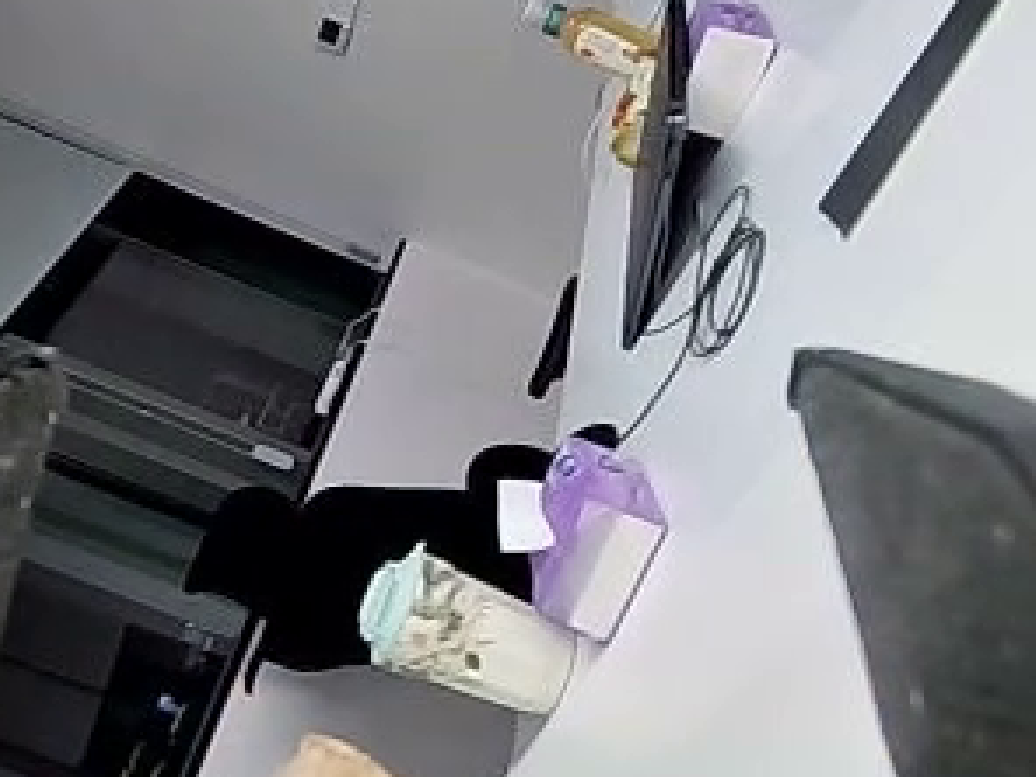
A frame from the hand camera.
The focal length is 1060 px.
The purple tissue pack at 603,509 length?
=> about 12.1 centimeters
10 centimeters: is the purple tissue pack at 603,509 wider than that? Reply YES or NO.
=> NO
